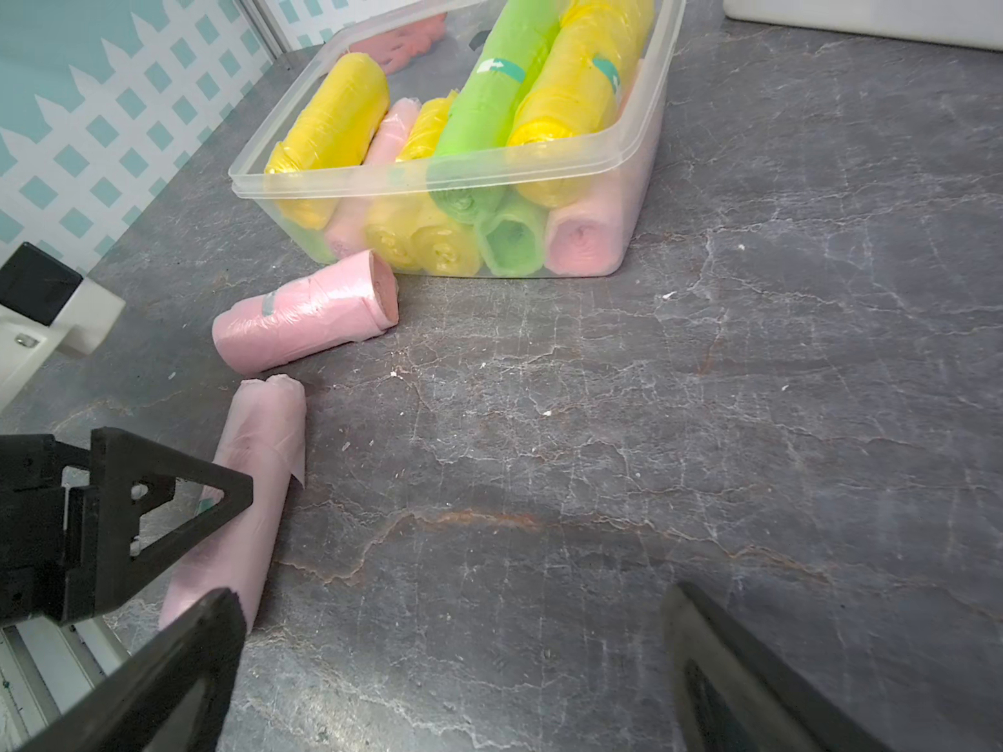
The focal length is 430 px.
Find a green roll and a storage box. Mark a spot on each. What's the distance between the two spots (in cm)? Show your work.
Green roll: at (510, 232), depth ≈ 26.0 cm
Storage box: at (596, 165), depth ≈ 19.8 cm
Gap in the image plane ≈ 3.2 cm
Depth gap = 26.0 − 19.8 = 6.2 cm
Distance = √(gap in the image plane² + depth gap²) = √(3.2² + 6.2²) = 7.0 cm
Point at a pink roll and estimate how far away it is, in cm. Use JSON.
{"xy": [334, 308], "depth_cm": 29.5}
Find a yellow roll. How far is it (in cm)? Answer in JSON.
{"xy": [330, 135], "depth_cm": 32.7}
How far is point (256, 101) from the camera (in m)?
0.701
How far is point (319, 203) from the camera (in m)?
0.305
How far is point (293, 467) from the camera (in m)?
0.274
